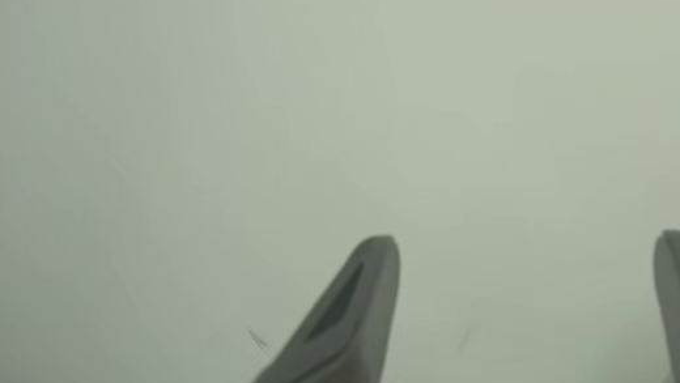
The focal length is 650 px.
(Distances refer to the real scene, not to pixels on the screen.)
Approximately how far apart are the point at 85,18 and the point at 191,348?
42.7 centimetres

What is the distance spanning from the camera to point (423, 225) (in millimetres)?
763

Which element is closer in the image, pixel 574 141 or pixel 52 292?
pixel 574 141

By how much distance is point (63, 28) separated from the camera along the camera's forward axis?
83.8cm

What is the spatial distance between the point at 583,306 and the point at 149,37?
0.577m

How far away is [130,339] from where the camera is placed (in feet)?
3.189

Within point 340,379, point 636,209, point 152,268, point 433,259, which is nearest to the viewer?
point 340,379

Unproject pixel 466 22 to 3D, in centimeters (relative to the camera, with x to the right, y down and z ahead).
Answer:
(12.9, -17.1, 67.3)

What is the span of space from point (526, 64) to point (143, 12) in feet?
1.378

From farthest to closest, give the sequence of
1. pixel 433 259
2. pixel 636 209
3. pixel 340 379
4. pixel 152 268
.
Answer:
pixel 152 268, pixel 433 259, pixel 636 209, pixel 340 379

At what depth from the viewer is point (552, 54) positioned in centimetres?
65.0

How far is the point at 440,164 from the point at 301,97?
0.168 meters

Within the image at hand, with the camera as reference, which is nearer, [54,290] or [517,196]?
[517,196]

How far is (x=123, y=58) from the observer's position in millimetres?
825

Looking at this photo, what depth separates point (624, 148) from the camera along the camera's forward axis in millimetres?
651

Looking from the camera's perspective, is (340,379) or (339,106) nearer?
(340,379)

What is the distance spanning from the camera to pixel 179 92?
2.673ft

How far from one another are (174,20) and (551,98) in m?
0.415

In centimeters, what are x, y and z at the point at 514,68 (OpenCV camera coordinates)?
(17.9, -12.8, 66.8)

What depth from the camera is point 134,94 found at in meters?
0.835

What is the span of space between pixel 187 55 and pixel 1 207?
0.358 meters

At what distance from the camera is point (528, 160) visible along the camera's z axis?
27.26 inches

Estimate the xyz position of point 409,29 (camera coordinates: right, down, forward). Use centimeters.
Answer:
(7.4, -16.6, 69.6)
